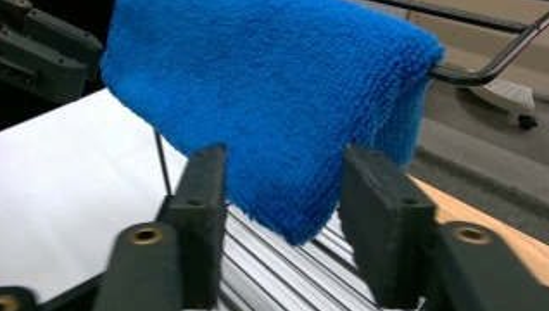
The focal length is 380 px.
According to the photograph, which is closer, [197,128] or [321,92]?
[321,92]

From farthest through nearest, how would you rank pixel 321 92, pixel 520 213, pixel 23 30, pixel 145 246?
1. pixel 520 213
2. pixel 23 30
3. pixel 321 92
4. pixel 145 246

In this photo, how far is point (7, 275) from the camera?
0.35 meters

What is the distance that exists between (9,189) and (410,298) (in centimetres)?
49.7

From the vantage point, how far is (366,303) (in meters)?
0.34

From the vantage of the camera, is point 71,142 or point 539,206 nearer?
point 71,142

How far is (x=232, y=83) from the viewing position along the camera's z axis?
158mm

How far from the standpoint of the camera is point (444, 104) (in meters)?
1.72

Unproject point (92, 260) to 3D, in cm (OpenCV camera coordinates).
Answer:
(-18.2, 10.4, 36.5)

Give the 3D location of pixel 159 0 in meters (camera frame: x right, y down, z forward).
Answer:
(-0.055, -0.074, 0.175)

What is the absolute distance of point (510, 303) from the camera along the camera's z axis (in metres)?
0.06

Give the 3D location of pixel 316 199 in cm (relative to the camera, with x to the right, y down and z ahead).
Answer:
(1.5, 1.6, 13.8)

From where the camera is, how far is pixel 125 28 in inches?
7.43

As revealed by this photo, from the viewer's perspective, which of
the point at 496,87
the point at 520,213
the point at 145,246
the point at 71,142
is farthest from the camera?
the point at 496,87

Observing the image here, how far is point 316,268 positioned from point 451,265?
314 millimetres

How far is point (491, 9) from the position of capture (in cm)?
118.0

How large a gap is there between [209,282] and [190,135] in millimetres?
101

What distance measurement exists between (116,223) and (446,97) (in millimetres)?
1695

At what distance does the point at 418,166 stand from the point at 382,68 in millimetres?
1363

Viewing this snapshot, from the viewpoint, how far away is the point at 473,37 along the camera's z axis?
1253mm

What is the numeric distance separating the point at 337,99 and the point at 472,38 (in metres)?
1.34

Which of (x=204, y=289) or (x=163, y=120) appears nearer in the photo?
(x=204, y=289)

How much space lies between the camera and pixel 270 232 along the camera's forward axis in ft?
1.30
